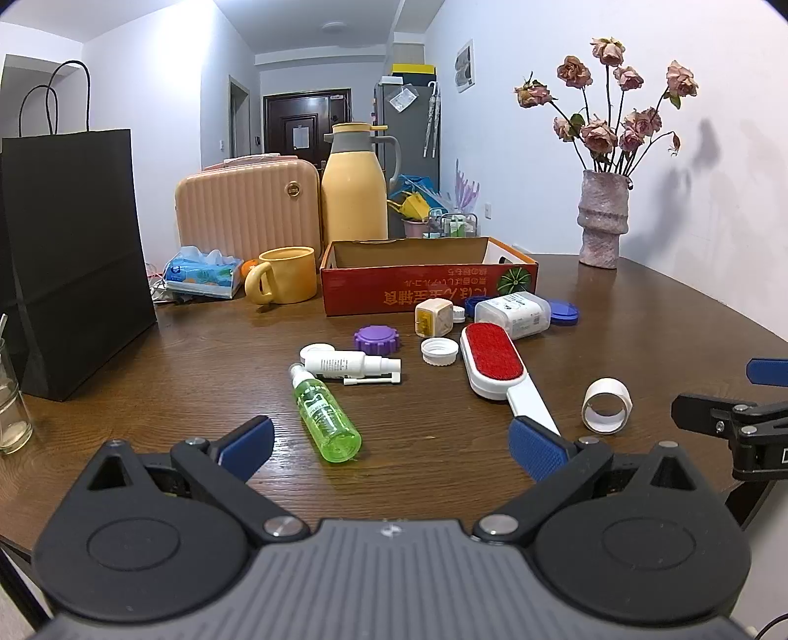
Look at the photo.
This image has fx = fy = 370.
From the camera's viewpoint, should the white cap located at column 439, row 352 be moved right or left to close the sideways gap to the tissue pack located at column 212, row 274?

left

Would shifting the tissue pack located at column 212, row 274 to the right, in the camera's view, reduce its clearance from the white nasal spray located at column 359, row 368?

yes

